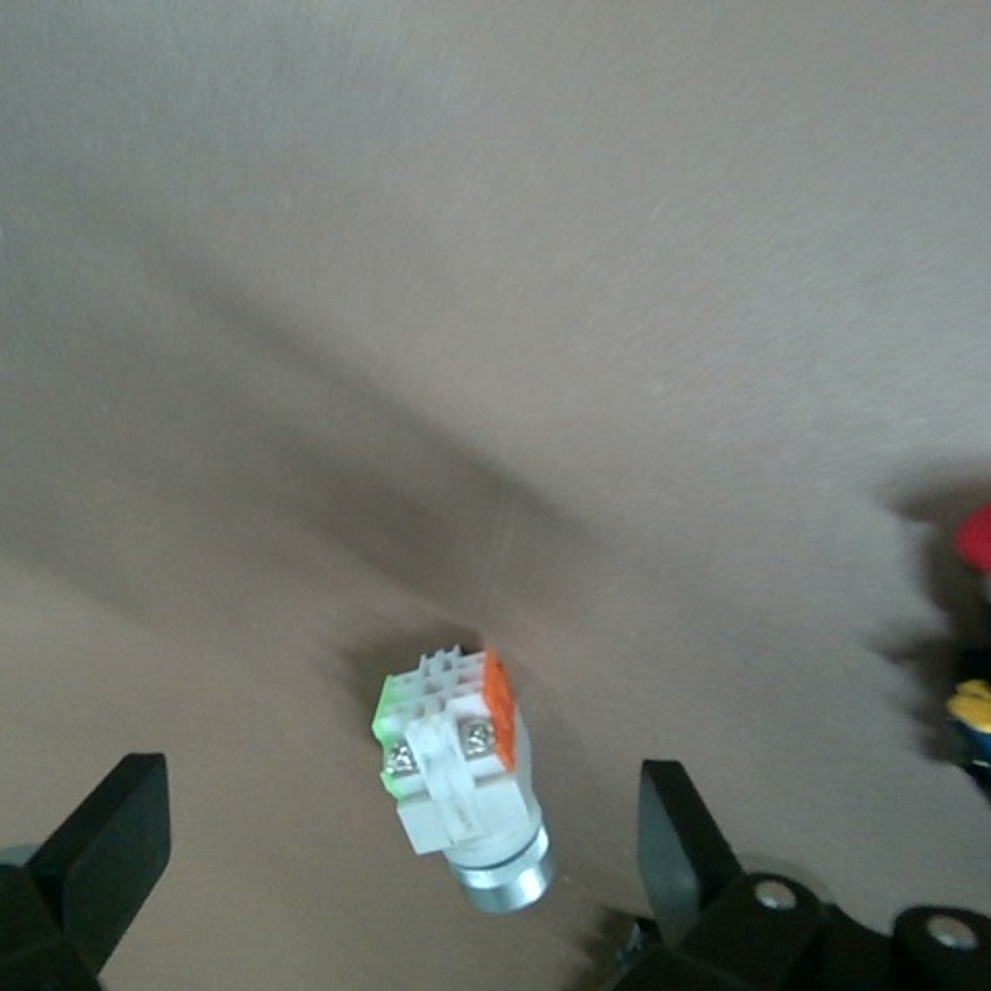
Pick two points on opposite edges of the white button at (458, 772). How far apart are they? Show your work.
Physical size ~ 6.7 cm
Edge pixels: (431, 653), (489, 910)
Apparent size = sqrt((489 - 431)**2 + (910 - 653)**2) = 263 px
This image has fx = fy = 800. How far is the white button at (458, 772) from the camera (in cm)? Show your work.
Distance from the camera = focal length * physical size / apparent size = 800 * 6.7 / 263 = 20.4 cm
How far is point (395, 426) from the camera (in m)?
0.196
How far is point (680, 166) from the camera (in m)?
0.173
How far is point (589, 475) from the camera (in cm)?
19.6
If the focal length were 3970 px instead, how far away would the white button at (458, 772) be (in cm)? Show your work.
Distance from the camera = focal length * physical size / apparent size = 3970 * 6.7 / 263 = 101.1 cm
